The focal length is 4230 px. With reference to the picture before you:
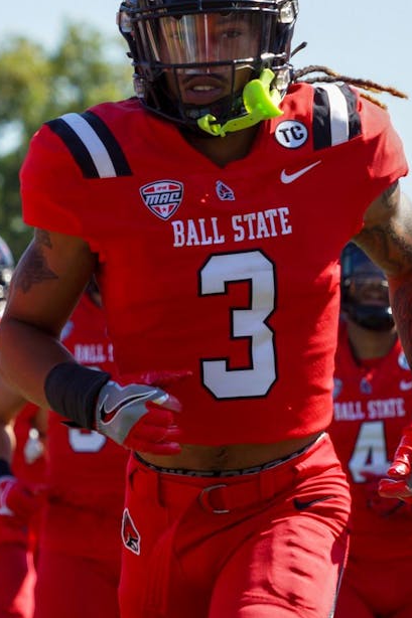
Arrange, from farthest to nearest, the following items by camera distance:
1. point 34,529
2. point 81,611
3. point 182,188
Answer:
point 34,529 → point 81,611 → point 182,188

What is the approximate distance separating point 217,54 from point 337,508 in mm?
1110

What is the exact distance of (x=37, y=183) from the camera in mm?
9929

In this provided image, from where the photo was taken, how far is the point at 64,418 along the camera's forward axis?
9.75 meters

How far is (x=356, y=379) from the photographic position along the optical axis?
15.0 m

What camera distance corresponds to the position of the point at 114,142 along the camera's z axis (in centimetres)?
998

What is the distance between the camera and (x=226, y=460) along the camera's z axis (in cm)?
983

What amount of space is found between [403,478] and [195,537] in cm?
53

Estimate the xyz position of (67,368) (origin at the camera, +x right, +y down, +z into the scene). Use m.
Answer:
(-0.32, 0.14, 9.81)

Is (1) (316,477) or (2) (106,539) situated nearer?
(1) (316,477)

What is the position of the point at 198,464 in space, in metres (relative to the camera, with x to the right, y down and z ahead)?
(-0.02, 0.36, 9.85)

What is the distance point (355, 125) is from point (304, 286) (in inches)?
21.2

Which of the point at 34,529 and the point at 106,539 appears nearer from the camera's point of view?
the point at 106,539

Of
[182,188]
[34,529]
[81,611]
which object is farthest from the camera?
[34,529]

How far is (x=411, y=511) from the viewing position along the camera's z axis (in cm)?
1449

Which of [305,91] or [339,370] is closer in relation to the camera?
[305,91]

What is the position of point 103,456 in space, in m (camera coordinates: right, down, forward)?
(-0.37, 0.53, 15.07)

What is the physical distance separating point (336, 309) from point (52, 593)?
4.55m

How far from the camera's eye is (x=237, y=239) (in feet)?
32.3

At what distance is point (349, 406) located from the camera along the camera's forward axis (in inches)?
590

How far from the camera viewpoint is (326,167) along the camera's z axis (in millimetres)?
10078

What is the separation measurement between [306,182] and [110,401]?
98cm

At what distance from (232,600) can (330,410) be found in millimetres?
960
